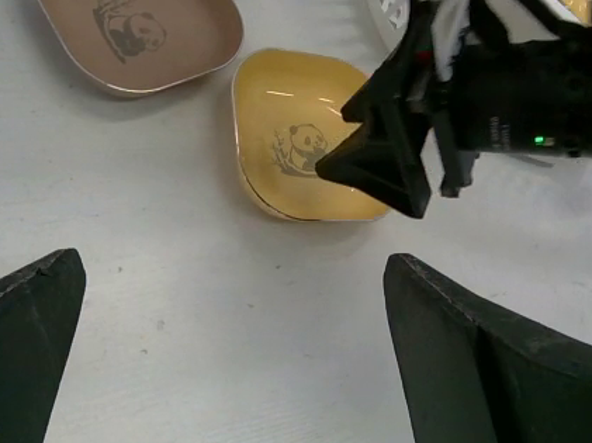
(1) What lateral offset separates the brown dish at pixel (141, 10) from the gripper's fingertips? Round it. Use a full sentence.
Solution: I need to move sideways to line up with the brown dish at pixel (141, 10), and the move is 8 cm left.
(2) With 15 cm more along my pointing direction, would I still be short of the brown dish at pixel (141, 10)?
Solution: yes
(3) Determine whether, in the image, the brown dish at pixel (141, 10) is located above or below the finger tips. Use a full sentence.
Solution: The brown dish at pixel (141, 10) appears above the finger tips in the image.
